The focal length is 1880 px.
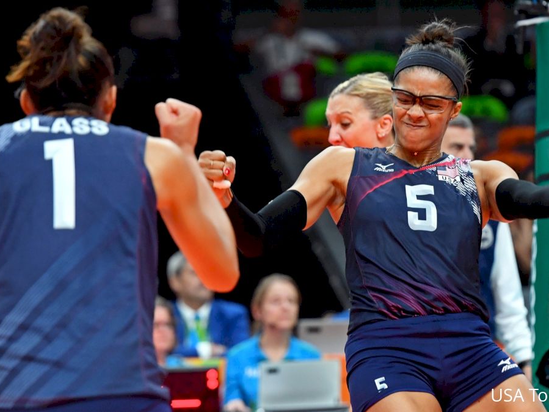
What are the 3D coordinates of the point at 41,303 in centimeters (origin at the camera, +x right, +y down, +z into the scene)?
(-61, 25, 489)

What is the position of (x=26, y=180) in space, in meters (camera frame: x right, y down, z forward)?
(-0.66, -0.07, 5.03)

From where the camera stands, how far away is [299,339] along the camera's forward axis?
1605cm

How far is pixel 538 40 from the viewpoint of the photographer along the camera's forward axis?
1009cm

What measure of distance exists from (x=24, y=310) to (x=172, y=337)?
9.81 metres

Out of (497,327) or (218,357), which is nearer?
(497,327)

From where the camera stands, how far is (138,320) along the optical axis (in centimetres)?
501

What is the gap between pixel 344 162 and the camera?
24.6 ft

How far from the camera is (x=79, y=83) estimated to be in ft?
17.3

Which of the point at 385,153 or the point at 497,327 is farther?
the point at 497,327

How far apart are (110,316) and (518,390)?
221 centimetres

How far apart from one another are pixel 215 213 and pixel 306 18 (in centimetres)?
2334

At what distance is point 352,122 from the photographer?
8774 mm

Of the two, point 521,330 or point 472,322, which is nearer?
point 472,322

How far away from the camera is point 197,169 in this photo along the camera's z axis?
5371mm

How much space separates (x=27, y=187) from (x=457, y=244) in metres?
2.39

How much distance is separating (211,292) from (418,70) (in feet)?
36.5

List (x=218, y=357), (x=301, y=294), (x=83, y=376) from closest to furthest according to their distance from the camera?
(x=83, y=376) → (x=218, y=357) → (x=301, y=294)

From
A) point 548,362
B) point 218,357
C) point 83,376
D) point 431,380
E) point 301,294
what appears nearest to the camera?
point 83,376

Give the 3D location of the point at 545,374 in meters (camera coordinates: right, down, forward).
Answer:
(1.36, 0.84, 9.40)

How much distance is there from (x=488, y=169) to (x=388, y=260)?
34.0 inches

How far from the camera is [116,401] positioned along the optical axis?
189 inches

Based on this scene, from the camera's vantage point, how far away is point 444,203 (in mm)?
7129
